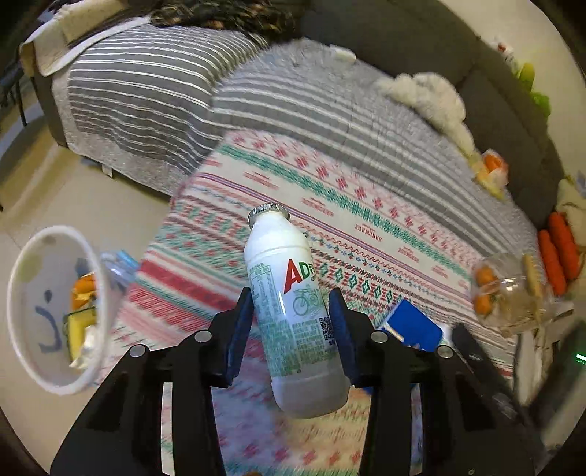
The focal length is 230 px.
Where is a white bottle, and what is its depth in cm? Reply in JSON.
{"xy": [310, 382], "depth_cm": 9.1}
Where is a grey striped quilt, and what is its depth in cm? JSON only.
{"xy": [159, 95], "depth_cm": 25.7}
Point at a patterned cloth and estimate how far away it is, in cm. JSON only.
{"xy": [375, 246], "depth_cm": 26.4}
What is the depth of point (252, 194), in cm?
23.7
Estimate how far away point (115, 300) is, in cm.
16.3
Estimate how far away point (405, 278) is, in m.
0.263
